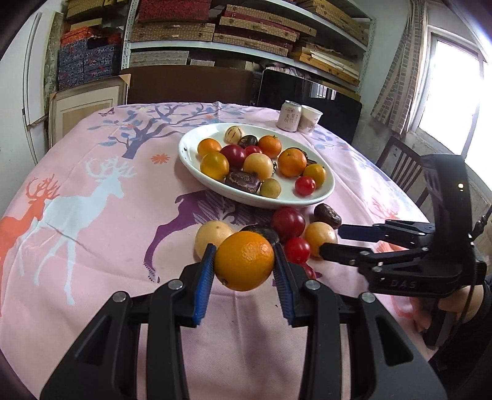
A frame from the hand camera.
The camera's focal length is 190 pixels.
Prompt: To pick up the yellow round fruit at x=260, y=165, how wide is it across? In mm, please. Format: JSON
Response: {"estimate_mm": 42}

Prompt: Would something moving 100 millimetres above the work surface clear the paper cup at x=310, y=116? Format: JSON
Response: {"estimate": true}

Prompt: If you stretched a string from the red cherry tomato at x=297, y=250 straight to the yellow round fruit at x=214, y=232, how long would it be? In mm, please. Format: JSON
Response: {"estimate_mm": 81}

